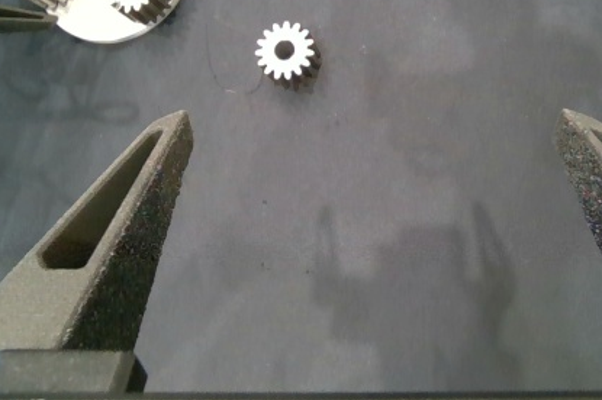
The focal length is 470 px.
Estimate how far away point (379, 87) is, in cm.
33.6
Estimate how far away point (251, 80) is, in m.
0.354
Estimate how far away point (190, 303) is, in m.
0.339
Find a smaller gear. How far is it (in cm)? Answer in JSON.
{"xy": [289, 57], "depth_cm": 33.4}
